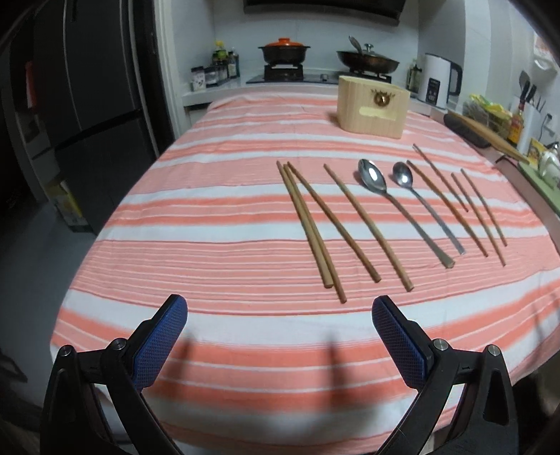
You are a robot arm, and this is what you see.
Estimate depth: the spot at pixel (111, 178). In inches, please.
Roughly 35.8 inches.
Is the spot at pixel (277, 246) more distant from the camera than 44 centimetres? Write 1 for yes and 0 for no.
0
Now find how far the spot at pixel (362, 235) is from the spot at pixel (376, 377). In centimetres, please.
Roughly 14.9 centimetres.
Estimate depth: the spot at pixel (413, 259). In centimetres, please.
Roughly 20.4 centimetres.
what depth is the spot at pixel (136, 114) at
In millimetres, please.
Roughly 699 millimetres.
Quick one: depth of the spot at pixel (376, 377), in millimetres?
Roughly 123 millimetres.
